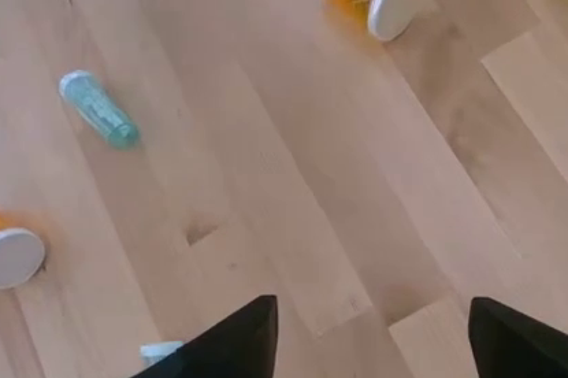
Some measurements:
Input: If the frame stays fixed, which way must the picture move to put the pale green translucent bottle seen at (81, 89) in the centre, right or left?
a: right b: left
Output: a
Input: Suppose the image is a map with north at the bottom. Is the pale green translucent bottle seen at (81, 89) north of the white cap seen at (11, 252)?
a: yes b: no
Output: b
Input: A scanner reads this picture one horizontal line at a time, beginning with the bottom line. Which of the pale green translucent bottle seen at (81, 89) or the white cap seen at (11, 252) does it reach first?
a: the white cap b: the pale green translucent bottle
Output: a
